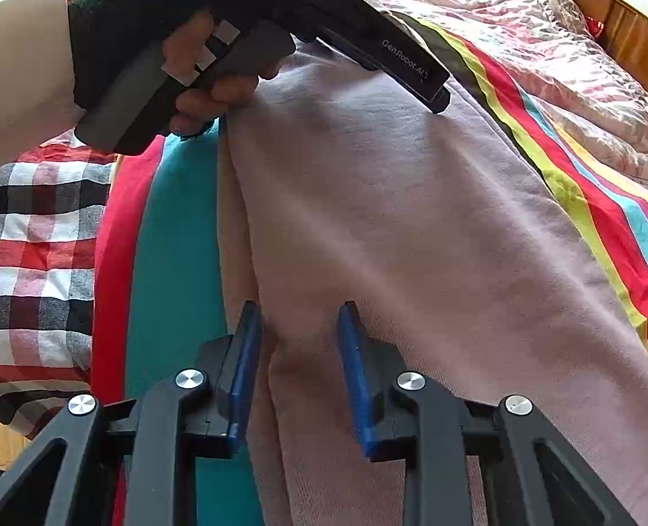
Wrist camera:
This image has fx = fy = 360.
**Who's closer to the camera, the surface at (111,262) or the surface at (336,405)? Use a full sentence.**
Comparing how far the surface at (111,262) and the surface at (336,405) are from the camera, the nearer is the surface at (336,405).

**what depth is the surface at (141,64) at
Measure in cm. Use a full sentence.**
The surface at (141,64) lies at roughly 14 cm from the camera.

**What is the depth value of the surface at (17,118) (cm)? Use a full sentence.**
Looking through the camera, the surface at (17,118) is about 12 cm away.

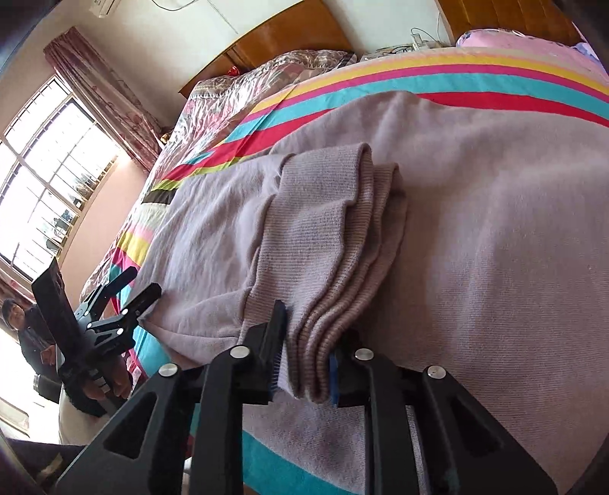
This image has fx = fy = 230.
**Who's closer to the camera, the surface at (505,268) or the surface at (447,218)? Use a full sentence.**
Comparing how far the surface at (505,268) and the surface at (447,218) are from the camera, the nearer is the surface at (505,268).

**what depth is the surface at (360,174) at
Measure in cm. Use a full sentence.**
The surface at (360,174) lies at roughly 13 cm from the camera.

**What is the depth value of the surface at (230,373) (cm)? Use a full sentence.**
Looking through the camera, the surface at (230,373) is about 7 cm away.

